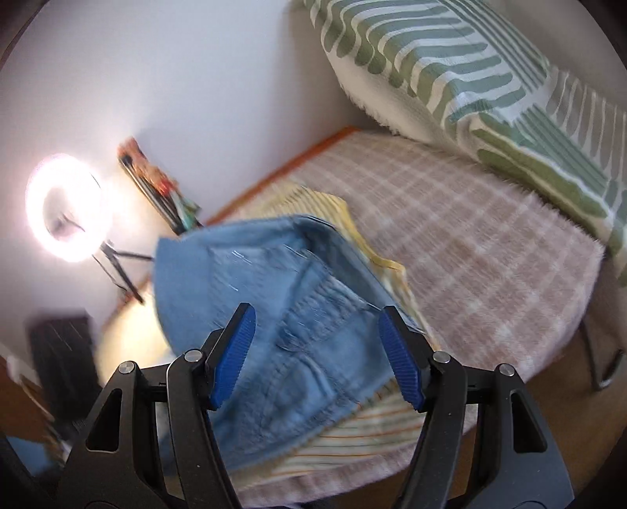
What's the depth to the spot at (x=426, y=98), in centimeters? 32.3 cm
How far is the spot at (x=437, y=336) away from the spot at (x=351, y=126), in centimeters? 59.8 cm
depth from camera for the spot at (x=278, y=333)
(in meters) 0.225 m
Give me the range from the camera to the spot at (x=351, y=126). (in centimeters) 60.4 cm
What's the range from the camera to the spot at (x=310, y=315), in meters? 0.225 m
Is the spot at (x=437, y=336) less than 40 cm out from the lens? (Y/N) Y
